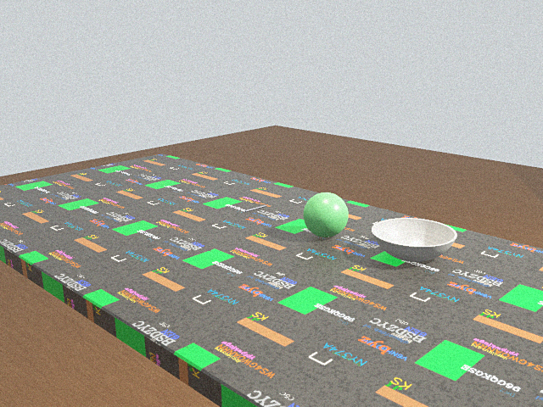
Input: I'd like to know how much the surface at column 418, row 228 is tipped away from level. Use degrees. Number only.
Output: 59
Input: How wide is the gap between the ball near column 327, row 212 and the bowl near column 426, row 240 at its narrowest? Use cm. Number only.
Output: 5
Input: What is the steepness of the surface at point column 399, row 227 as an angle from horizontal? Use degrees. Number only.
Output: 59
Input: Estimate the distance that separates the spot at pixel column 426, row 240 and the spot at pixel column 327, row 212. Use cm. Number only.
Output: 14
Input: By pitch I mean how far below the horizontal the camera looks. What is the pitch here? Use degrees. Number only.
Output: 17
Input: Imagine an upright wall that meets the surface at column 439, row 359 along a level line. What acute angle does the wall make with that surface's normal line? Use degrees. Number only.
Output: 0
